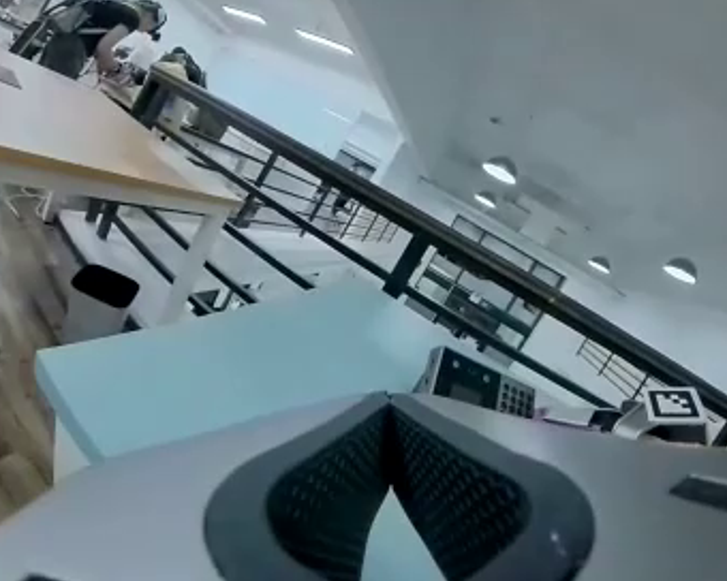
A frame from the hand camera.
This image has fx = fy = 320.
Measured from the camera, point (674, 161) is 2.385 m away.
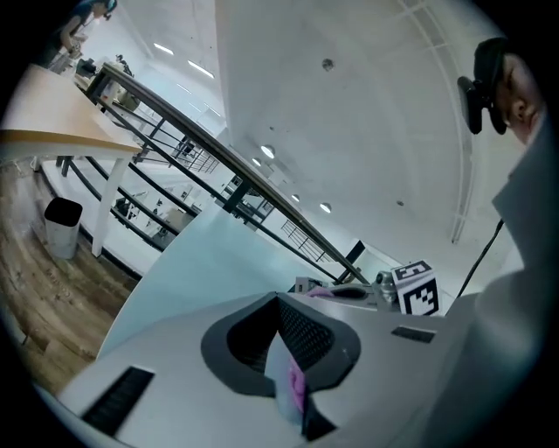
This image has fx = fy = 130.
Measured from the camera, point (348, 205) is 4.107 m away.
